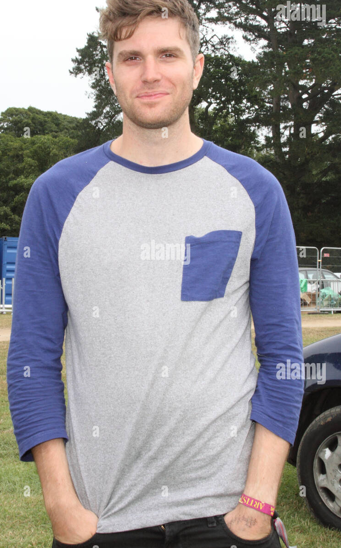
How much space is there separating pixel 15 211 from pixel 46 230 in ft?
120

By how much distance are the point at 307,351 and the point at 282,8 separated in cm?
3292

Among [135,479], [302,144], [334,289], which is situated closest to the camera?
[135,479]

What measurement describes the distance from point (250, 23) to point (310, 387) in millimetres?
35442

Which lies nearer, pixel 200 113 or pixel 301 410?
pixel 301 410

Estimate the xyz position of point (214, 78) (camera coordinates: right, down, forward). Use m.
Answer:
(2.47, -10.85, 36.46)

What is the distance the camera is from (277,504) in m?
4.52

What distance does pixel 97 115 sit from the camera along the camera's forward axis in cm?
3753

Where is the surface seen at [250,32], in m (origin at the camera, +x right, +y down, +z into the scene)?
(4.43, -13.40, 36.47)

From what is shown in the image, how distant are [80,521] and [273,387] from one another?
0.64 m

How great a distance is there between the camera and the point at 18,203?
1441 inches

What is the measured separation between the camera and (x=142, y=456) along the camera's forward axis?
1769 millimetres

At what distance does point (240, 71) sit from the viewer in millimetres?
35907

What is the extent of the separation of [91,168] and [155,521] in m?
1.01

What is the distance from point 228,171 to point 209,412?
2.32 feet

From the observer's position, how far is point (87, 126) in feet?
124

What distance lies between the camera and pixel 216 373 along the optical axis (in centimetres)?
178

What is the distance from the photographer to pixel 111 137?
1453 inches

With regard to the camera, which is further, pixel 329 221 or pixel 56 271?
pixel 329 221

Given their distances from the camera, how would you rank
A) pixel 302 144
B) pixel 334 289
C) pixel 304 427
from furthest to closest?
pixel 302 144
pixel 334 289
pixel 304 427

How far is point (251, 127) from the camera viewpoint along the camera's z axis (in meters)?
37.4

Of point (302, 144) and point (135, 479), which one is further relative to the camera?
point (302, 144)

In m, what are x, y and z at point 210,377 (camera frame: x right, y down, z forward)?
(0.11, 0.28, 1.77)
